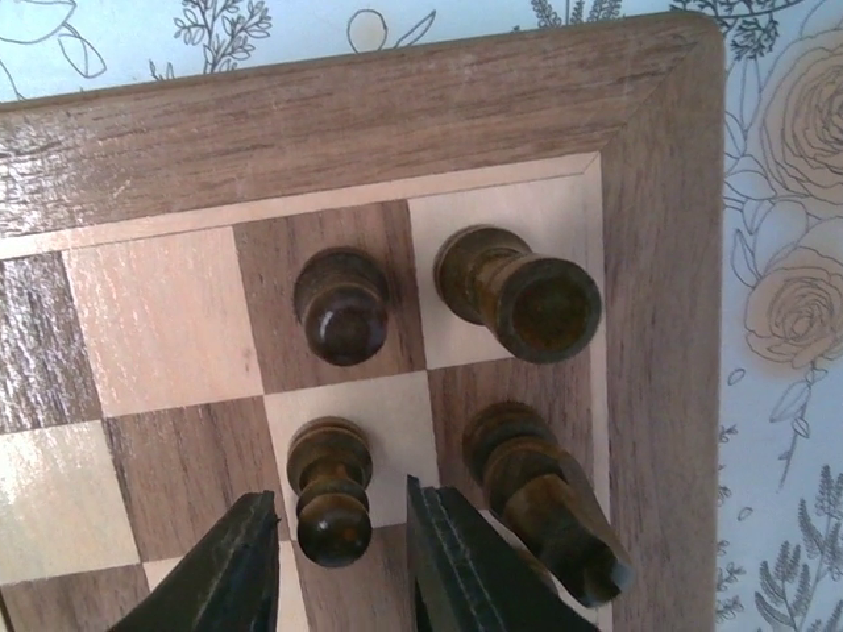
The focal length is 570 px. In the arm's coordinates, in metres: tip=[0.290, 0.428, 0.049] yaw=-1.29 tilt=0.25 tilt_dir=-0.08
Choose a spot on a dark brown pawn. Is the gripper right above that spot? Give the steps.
Dark brown pawn: at (327, 460)
Going straight down, the gripper lands at: (355, 522)
Gap right in the picture ≈ -0.005 m
Gap up in the picture ≈ 0.010 m
Picture right, in the arm's axes = (cos(yaw), sin(yaw)) = (cos(-1.29), sin(-1.29)) = (0.277, -0.961)
Picture up, in the arm's axes = (-sin(yaw), cos(yaw)) = (0.961, 0.277)
Move = gap right × picture right + gap up × picture up = -0.005 × (0.277, -0.961) + 0.010 × (0.961, 0.277) = (0.008, 0.008) m
Goal = tip + move = (0.290, 0.428) + (0.008, 0.008) = (0.298, 0.436) m
Distance to move = √(0.008² + 0.008²) = 0.011 m
Lined up (within 0.02 m)? 0.011 < 0.02, so yes
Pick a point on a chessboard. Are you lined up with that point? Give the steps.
Chessboard: at (59, 381)
Going straight down, the gripper lands at: (355, 522)
Gap right in the picture ≈ -0.052 m
Gap up in the picture ≈ 0.022 m
Picture right, in the arm's axes = (cos(yaw), sin(yaw)) = (cos(-1.29), sin(-1.29)) = (0.277, -0.961)
Picture up, in the arm's axes = (-sin(yaw), cos(yaw)) = (0.961, 0.277)
Move = gap right × picture right + gap up × picture up = -0.052 × (0.277, -0.961) + 0.022 × (0.961, 0.277) = (0.007, 0.056) m
Goal = tip + move = (0.290, 0.428) + (0.007, 0.056) = (0.297, 0.484) m
Distance to move = √(0.007² + 0.056²) = 0.056 m
Lined up (within 0.02 m)? 0.056 ≥ 0.02, so no
